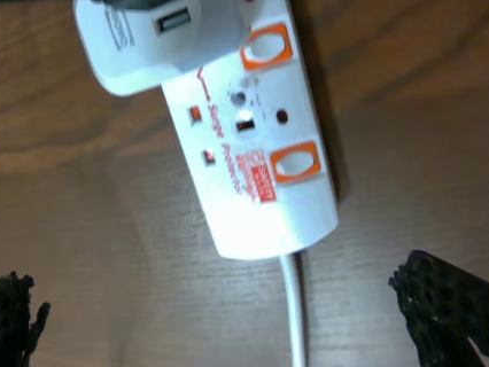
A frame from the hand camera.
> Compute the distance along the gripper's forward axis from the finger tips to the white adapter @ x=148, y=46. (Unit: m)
0.073m
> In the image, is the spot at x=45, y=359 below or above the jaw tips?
below
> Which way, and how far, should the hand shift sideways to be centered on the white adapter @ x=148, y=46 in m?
left 0.020m
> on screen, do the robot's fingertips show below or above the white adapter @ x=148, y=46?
below
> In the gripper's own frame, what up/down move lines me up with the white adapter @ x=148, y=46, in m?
up 0.051m
